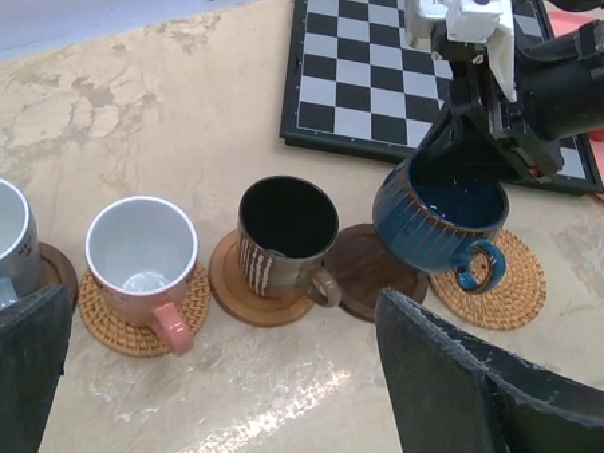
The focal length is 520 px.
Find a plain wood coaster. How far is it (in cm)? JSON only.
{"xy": [252, 310], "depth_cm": 39.9}
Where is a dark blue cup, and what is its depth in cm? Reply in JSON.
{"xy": [434, 224], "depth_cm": 33.9}
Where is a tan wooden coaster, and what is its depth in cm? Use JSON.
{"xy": [514, 303], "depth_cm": 43.2}
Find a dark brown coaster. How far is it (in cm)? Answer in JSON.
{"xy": [363, 267], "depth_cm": 43.2}
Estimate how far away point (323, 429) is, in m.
0.364
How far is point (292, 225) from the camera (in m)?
0.389
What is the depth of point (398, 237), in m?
0.361
